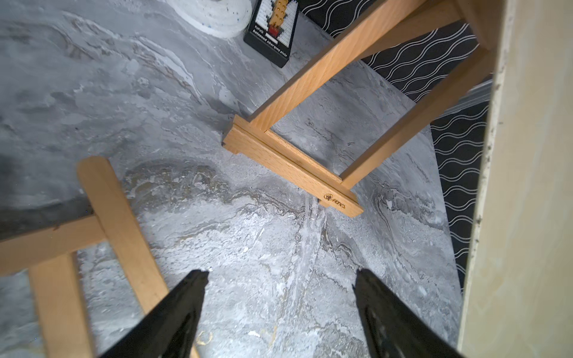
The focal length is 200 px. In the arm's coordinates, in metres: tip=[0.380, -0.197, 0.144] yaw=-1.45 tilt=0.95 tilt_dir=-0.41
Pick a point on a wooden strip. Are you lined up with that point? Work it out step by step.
Wooden strip: at (385, 14)
Spot straight below the gripper: (204, 259)
Offset right in the picture ≈ 0.059 m
Offset up in the picture ≈ 0.160 m
Picture right, in the arm's axes = (cos(yaw), sin(yaw)) = (cos(-1.45), sin(-1.45)) = (0.121, -0.993)
Picture up, in the arm's axes = (-sin(yaw), cos(yaw)) = (0.993, 0.121)
Move = offset right * picture right + offset up * picture up = 0.059 * (0.121, -0.993) + 0.160 * (0.993, 0.121) = (0.166, -0.039) m
Goal = tip + move = (0.380, -0.197) + (0.166, -0.039) = (0.546, -0.236) m
Length of the move = sqrt(0.166^2 + (-0.039)^2) = 0.171 m
Lined up (within 0.02 m)? 0.171 >= 0.02, so no
